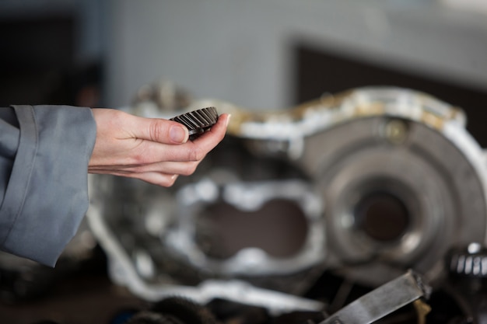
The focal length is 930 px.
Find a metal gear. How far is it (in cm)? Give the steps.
Position in the image: (197, 120)
Endpoints: (170, 120), (217, 116)
Span in pixels = sqrt((217 - 170)**2 + (120 - 116)**2) = 47 px
Physical span ~ 5.2 cm
Distance = focal length * physical span / span in pixels = 930 * 5.2 / 47 = 102.9 cm
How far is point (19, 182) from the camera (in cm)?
97.6
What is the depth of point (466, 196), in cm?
148.6
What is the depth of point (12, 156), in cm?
98.0
